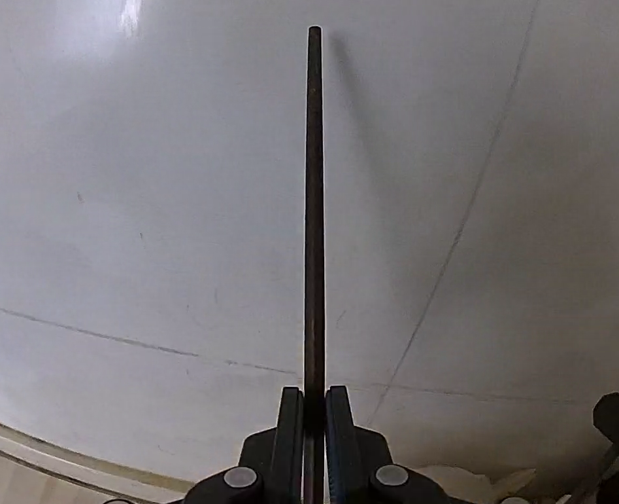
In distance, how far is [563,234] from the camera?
0.598 feet

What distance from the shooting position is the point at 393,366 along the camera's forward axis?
23.0 cm

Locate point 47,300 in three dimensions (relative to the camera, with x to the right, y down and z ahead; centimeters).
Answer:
(-16.8, 2.7, 21.6)

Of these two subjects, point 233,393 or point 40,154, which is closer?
point 40,154

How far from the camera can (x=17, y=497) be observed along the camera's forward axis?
0.28 m

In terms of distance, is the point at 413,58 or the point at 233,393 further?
the point at 233,393

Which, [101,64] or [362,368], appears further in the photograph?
[362,368]

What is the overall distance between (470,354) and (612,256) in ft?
0.35

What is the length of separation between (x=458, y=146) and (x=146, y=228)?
0.502 feet

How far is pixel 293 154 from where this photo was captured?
171 millimetres

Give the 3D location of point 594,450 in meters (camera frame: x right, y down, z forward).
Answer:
(0.284, 0.187, 0.286)

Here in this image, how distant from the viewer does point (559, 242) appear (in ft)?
0.61

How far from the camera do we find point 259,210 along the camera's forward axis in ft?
0.60

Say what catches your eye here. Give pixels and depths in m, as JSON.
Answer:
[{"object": "glossy white tiled wall", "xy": [110, 143], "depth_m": 0.168}]

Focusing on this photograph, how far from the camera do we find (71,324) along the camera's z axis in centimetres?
22.5

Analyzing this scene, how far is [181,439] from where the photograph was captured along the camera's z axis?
0.28 metres

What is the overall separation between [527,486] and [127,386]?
384mm

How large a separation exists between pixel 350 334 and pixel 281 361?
1.77 inches
